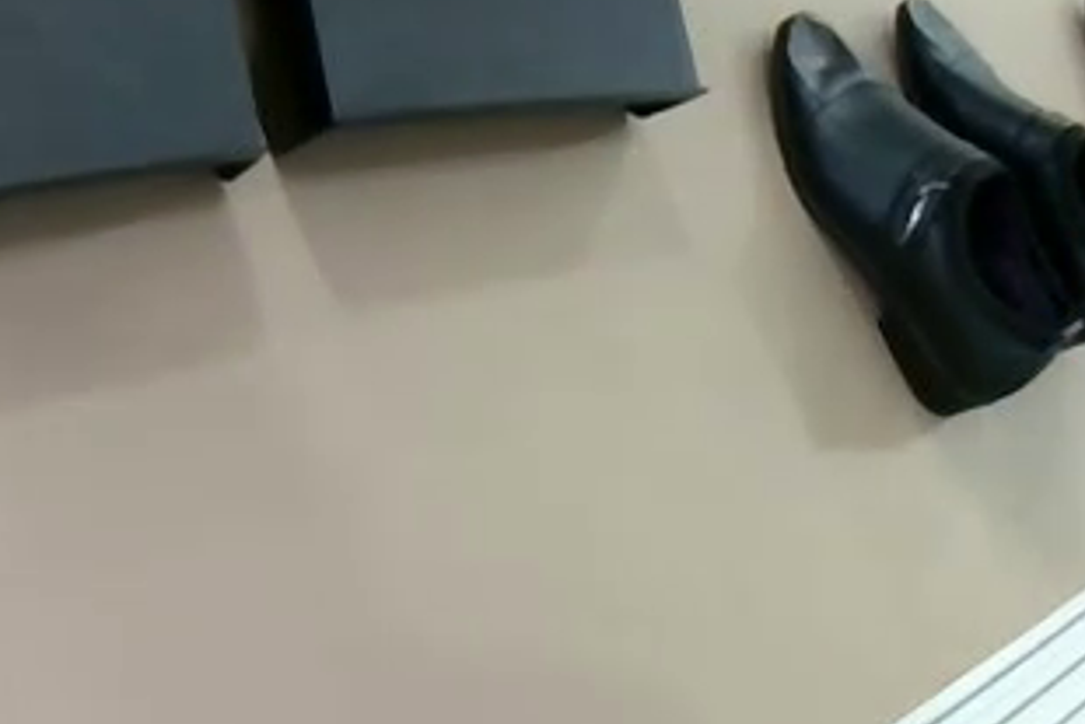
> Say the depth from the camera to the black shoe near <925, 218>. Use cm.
69.7 cm
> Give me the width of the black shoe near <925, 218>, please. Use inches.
4.1 in
